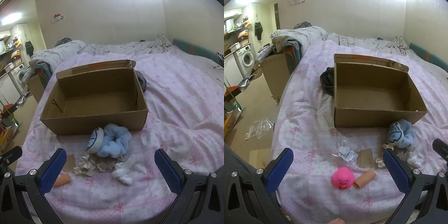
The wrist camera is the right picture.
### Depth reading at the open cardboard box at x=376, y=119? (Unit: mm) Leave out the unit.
254

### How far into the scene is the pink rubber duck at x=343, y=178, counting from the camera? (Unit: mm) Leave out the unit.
166

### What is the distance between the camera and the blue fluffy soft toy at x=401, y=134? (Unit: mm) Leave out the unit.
212

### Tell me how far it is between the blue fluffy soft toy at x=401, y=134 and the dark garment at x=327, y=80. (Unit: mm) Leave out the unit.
327

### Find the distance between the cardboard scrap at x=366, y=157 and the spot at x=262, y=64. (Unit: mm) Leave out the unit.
997

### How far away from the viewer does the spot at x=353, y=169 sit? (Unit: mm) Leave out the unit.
214

